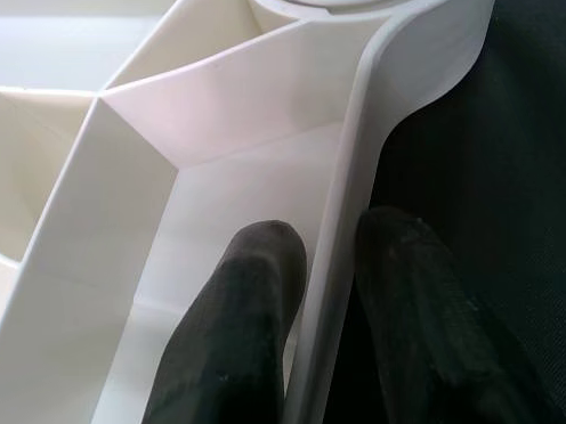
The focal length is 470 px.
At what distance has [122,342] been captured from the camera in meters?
0.138

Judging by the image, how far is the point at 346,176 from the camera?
0.280ft

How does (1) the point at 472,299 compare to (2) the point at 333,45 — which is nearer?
(1) the point at 472,299

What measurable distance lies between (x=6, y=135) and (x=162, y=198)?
2.02 inches

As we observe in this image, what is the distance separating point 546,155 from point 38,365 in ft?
0.471

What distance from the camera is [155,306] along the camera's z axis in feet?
0.457

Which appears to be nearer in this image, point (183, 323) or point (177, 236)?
point (183, 323)

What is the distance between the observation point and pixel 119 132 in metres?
0.135

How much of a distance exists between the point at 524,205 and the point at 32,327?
0.426 feet

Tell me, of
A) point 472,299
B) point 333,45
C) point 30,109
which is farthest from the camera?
point 30,109

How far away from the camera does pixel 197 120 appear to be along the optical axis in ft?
0.447

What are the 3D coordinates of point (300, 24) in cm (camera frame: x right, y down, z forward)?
(0.4, -4.3, 10.5)

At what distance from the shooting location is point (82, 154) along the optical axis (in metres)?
0.124

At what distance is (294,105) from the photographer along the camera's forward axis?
5.22 inches

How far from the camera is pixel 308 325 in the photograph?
7.8 cm

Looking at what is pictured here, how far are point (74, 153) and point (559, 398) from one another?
13.1 centimetres

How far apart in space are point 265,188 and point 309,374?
0.074 m

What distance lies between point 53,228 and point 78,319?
0.026 m

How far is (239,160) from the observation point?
0.150 m

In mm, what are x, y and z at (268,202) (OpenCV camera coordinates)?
(-4, -3, 140)

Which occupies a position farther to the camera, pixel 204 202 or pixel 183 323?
pixel 204 202

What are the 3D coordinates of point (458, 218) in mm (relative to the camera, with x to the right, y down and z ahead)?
(49, 2, 129)

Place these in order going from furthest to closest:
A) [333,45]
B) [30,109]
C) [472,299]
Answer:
[30,109] > [333,45] > [472,299]
